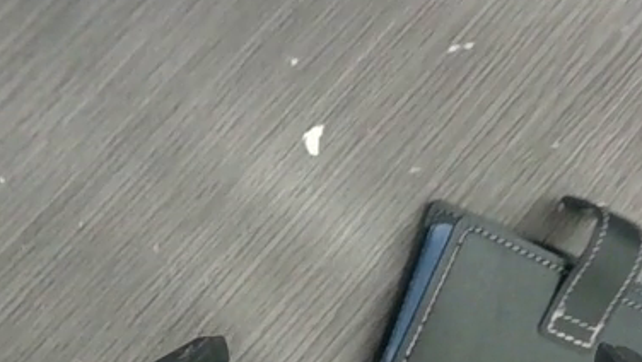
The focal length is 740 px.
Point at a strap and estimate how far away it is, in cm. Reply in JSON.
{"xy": [600, 279], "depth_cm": 24.6}
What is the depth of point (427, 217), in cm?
26.3
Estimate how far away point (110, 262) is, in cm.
23.3
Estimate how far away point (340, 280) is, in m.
0.256
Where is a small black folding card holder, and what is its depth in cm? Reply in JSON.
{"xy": [509, 308], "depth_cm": 24.7}
